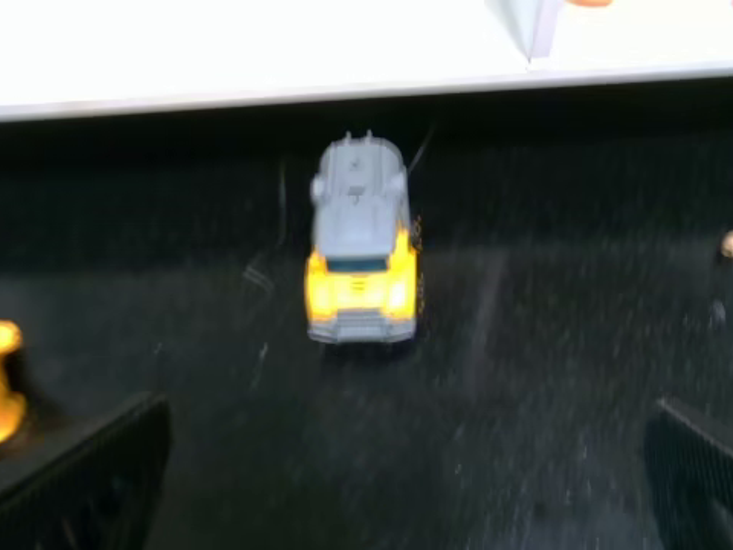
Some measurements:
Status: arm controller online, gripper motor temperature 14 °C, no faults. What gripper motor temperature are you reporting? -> 14 °C
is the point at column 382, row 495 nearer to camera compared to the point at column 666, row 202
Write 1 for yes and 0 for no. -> 1
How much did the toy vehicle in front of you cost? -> I can't tell its price from the image.
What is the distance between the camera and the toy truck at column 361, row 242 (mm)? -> 242 mm
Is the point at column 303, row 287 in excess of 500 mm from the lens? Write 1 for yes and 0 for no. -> 0
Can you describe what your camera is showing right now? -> A small toy vehicle, grey on top with a yellow front, sits on a dark, scuffed surface. Parts of yellow or orange objects show at the left and right edges, and a bright white area runs along the top. Dark shapes that are probably my gripper's fingers appear in the lower corners, and the picture is a bit blurry.
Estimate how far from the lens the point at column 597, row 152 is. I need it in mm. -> 367 mm
